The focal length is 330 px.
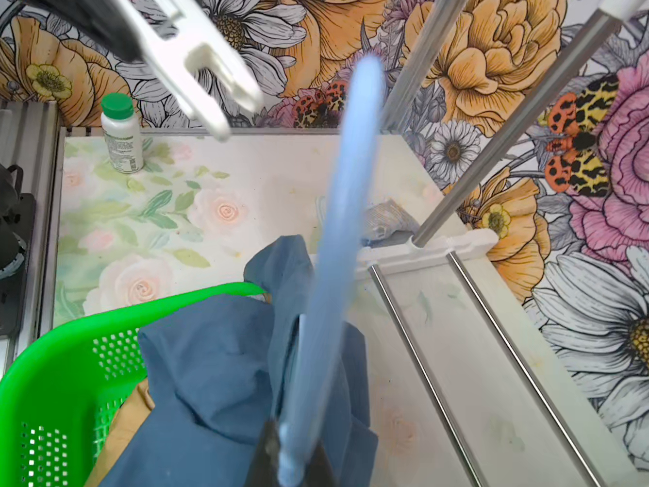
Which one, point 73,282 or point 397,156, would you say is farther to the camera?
point 397,156

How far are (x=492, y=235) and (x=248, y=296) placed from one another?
494 mm

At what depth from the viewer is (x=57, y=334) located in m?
0.259

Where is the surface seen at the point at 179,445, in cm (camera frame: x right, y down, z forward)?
(-10.1, 13.1, 21.5)

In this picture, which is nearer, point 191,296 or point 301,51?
point 191,296

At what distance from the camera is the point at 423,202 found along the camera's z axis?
0.692 m

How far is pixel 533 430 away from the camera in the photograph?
0.484 metres

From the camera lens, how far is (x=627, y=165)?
0.491 metres

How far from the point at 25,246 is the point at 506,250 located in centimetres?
76.3

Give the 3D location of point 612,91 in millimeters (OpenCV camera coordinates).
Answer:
(388, -194, 496)

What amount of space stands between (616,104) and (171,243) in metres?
0.640

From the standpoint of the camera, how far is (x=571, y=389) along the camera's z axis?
21.67 inches

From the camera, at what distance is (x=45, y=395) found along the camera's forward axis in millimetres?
258

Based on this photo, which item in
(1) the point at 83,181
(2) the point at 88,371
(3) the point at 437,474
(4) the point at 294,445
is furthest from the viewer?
(1) the point at 83,181

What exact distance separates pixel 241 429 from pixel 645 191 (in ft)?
1.870

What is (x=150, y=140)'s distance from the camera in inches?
21.13

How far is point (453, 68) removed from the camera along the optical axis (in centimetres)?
70.5

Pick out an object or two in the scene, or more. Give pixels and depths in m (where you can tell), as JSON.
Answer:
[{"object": "light blue hanger", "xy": [334, 267]}, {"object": "white bottle", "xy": [121, 142], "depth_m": 0.441}]
